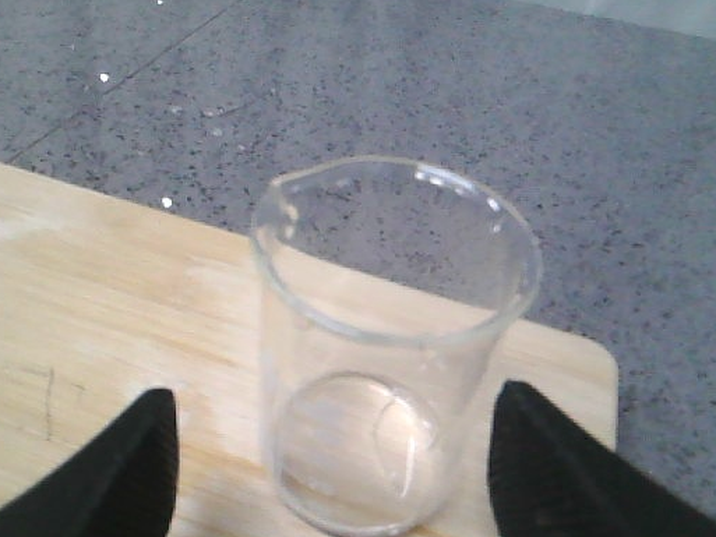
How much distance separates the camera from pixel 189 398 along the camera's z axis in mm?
158

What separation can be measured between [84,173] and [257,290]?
107mm

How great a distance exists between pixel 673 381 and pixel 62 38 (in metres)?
0.312

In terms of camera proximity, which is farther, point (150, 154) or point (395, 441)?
point (150, 154)

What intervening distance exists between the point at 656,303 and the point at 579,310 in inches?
1.12

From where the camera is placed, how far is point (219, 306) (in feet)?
0.595

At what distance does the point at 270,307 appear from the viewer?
0.119m

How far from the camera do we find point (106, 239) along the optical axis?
0.197 meters

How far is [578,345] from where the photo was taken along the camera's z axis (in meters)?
0.184

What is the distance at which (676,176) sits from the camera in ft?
0.980

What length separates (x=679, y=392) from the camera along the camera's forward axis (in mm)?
202

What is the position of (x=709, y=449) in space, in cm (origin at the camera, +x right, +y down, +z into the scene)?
(9.4, 4.8, 18.8)

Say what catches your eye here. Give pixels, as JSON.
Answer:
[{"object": "beaker", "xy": [388, 348]}]

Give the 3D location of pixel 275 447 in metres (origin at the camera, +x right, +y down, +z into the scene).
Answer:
(-0.018, 0.038, 0.148)

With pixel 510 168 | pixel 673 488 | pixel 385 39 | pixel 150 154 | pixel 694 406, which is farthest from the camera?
pixel 385 39

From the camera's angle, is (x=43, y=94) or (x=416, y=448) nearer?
(x=416, y=448)

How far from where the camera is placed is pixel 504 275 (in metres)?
0.114

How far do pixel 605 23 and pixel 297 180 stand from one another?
0.381m
